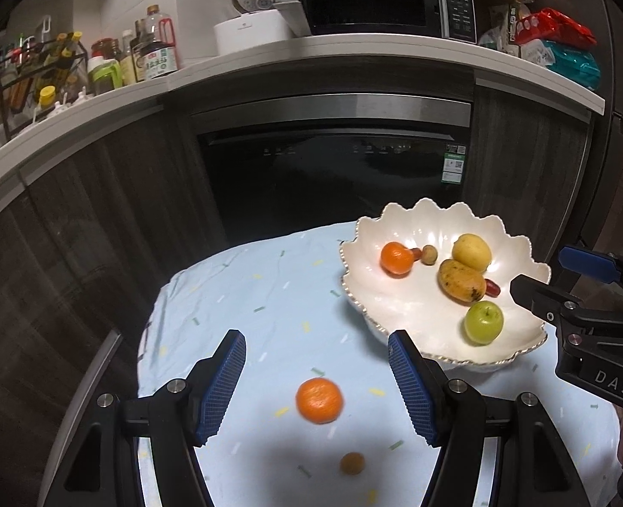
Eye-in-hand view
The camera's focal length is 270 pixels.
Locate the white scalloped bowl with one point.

x=410, y=313

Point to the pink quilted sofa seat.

no pink quilted sofa seat in this image

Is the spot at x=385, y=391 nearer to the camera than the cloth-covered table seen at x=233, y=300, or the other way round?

spot at x=385, y=391

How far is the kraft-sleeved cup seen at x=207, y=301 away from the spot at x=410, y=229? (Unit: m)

not visible

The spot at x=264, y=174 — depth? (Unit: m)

0.571

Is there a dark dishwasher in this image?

yes

